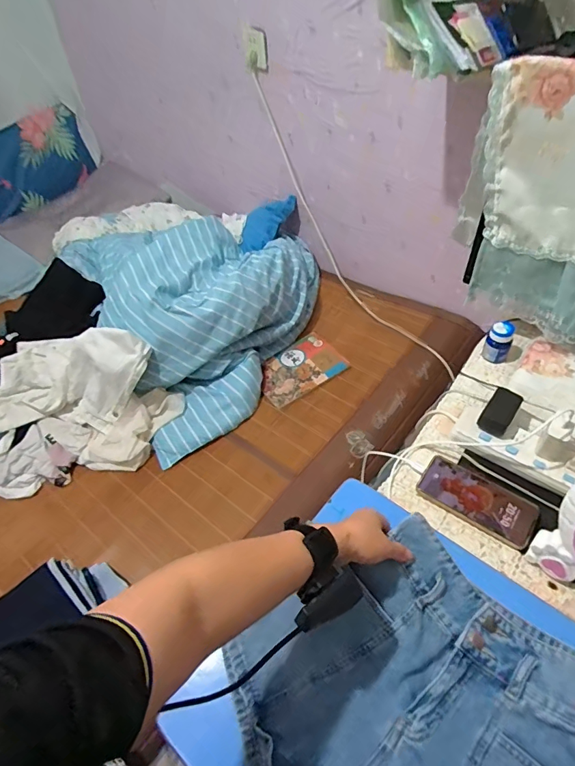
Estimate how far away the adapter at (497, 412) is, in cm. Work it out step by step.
Opposite edges: (511, 390), (487, 433)
Real size parallel to the image plane ≈ 8.0 cm
Size in pixels = sqrt((511 - 487)^2 + (433 - 390)^2) = 49 px
Focal length ≈ 440 px
Distance = focal length * real size / size in pixels = 440 * 8.0 / 49 = 71.8 cm
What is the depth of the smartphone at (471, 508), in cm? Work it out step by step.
Opposite edges: (424, 471), (534, 533)
Real size parallel to the image plane ≈ 18.7 cm
Size in pixels = sqrt((534 - 424)^2 + (533 - 471)^2) = 126 px
Distance = focal length * real size / size in pixels = 440 * 18.7 / 126 = 65.3 cm
